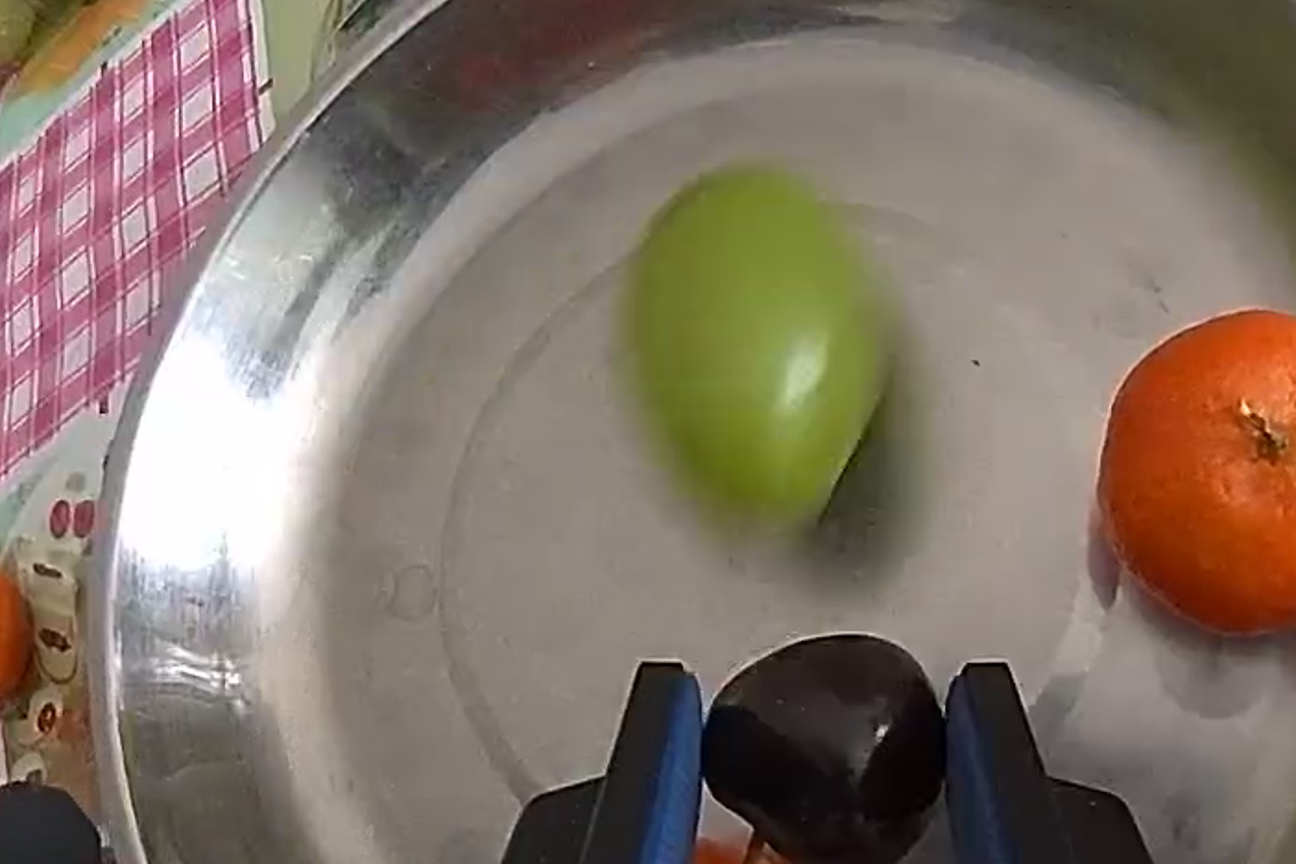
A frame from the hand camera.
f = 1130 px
**Question:** If a horizontal line swept down the image from its top edge, which would it touch first, the blurred green mango or the dark plum?
1: the dark plum
2: the blurred green mango
**Answer:** 2

**Question:** Looking from the bottom of the picture upward, is the dark plum seen earlier than the blurred green mango?
1: yes
2: no
**Answer:** 1

